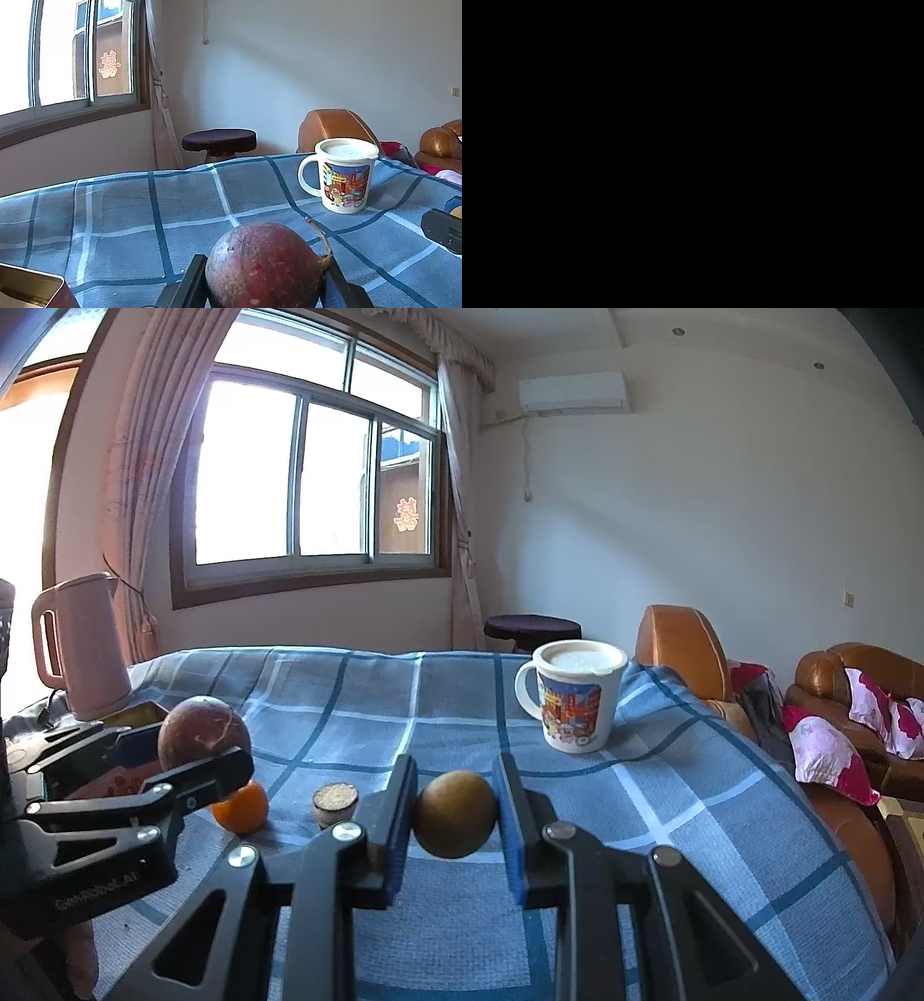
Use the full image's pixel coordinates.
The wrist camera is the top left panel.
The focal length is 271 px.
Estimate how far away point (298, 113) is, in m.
2.440
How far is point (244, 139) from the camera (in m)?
2.074
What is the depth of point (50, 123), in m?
1.104
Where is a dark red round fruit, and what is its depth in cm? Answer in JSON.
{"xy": [264, 280], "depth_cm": 9.0}
